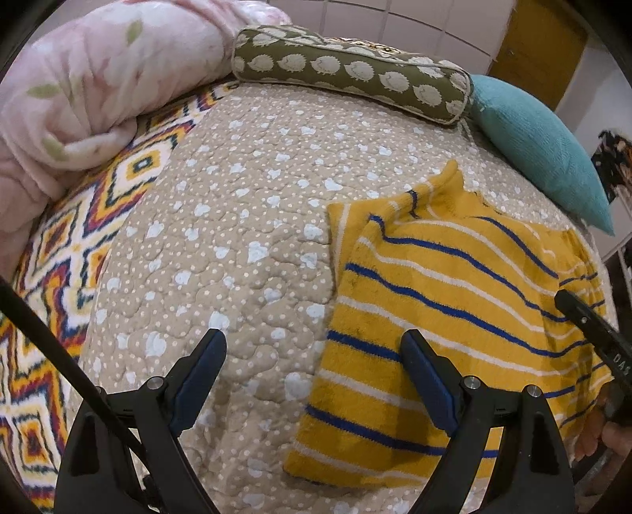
| lens-to-small yellow sweater at [442, 308] distance | 13.3 cm |
| nearer item, the beige quilted bedspread at [237, 237] vs the olive hedgehog-print bolster at [348, 71] | The beige quilted bedspread |
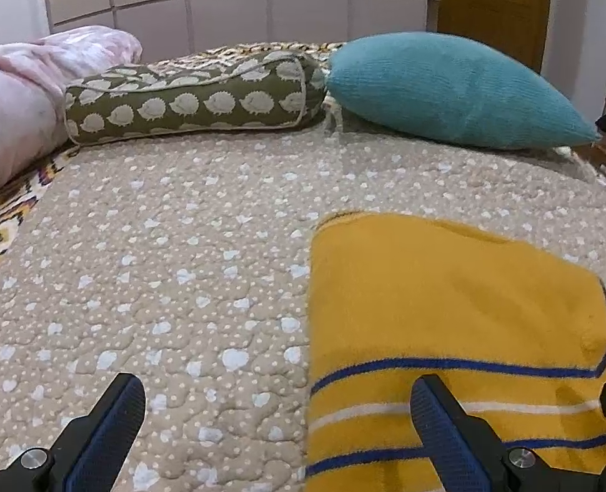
| lens-to-small yellow fleece garment at [443, 354] distance | 17.2 cm |
| nearer item, the beige quilt at [170, 305] vs the olive patterned bolster at [193, 102] | The beige quilt |
